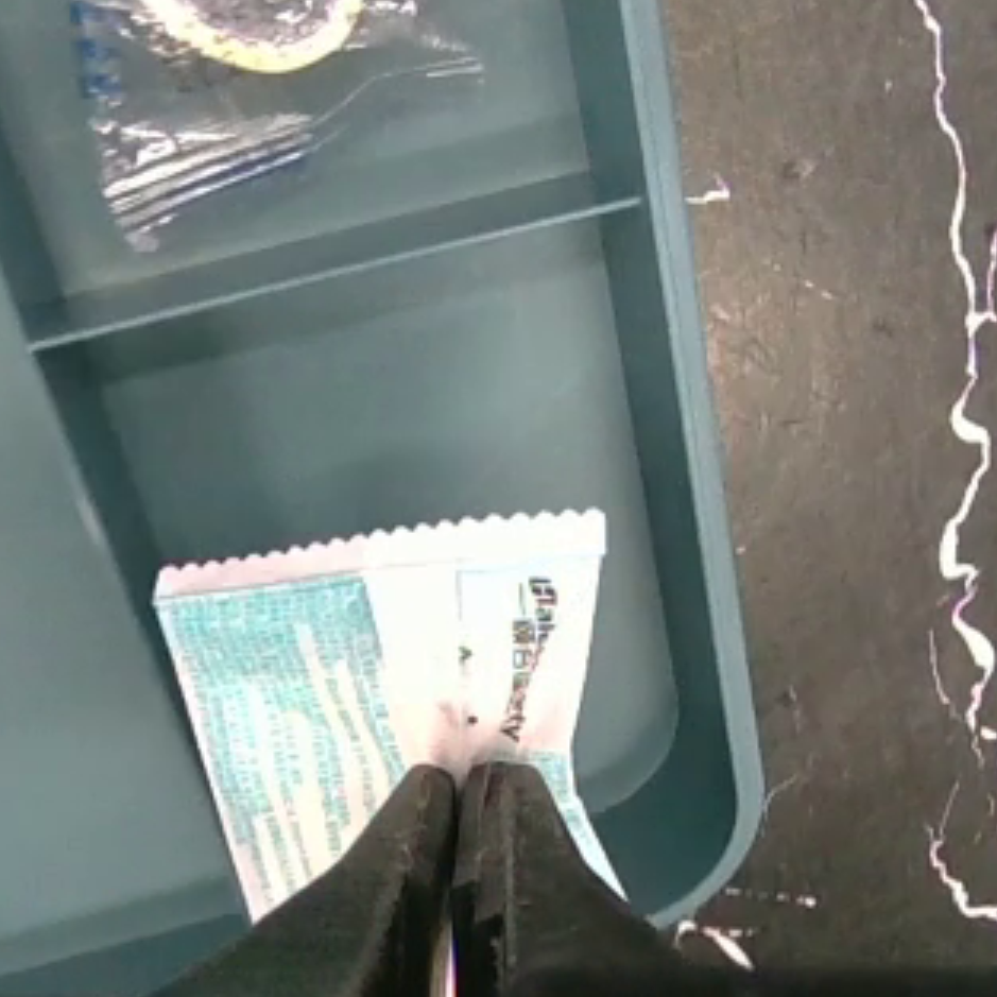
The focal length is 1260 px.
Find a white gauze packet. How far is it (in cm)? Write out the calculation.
Position in the image: (342, 664)
Opposite edges: (197, 734), (581, 700)
Span in pixels = √((581 - 197)² + (734 - 700)²) = 386 px
Actual span ≈ 5.2 cm
Distance from the camera = focal length · actual span / span in pixels = 1260 · 5.2 / 386 = 17.0 cm
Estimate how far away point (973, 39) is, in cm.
17.1
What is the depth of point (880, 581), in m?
0.207
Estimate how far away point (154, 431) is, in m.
0.172
